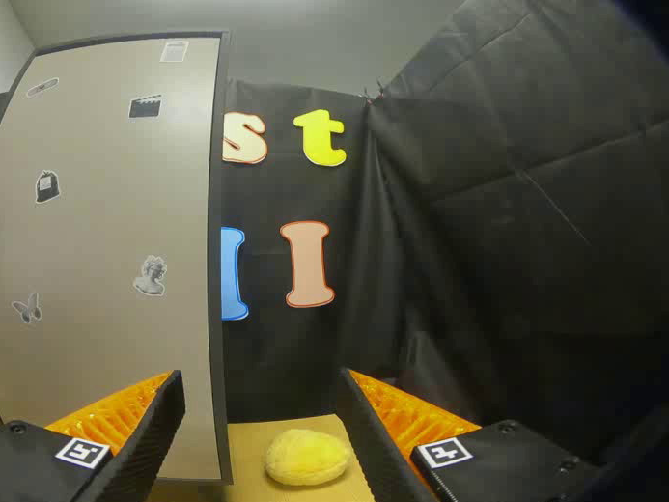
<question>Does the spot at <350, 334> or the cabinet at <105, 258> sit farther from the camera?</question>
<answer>The spot at <350, 334> is further.</answer>
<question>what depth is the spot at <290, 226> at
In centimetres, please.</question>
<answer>Roughly 106.6 centimetres from the viewpoint.</answer>
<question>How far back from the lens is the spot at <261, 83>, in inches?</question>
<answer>Somewhere near 43.2 inches.</answer>
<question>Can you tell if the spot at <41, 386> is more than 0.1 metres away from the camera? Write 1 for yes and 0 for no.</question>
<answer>1</answer>
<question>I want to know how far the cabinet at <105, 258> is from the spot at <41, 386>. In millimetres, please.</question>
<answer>Estimated: 248 millimetres.</answer>
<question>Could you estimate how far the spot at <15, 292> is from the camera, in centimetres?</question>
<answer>22.8 centimetres from the camera.</answer>
